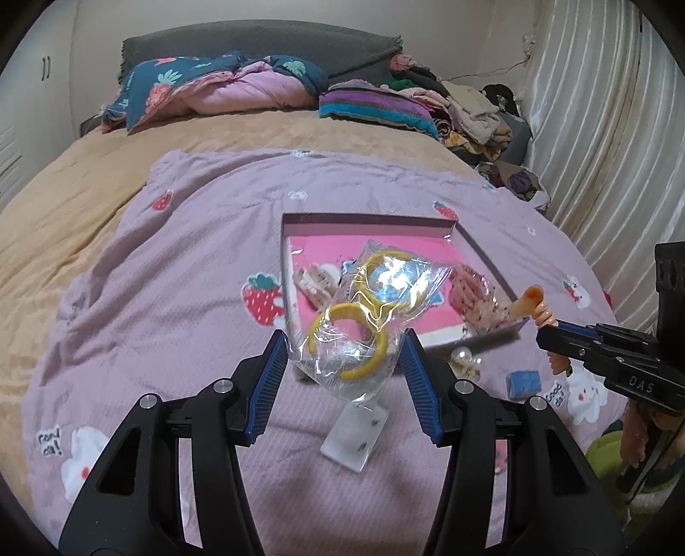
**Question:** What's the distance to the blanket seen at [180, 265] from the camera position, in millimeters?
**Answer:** 286 millimeters

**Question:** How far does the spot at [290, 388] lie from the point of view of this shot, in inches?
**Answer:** 8.7 inches

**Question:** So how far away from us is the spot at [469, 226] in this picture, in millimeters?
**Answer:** 497 millimeters

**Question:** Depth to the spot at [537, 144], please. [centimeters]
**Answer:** 138.8 centimeters

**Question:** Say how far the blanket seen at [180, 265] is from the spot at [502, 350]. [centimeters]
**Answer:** 42.4 centimeters

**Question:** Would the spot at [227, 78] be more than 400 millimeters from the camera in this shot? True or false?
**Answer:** true

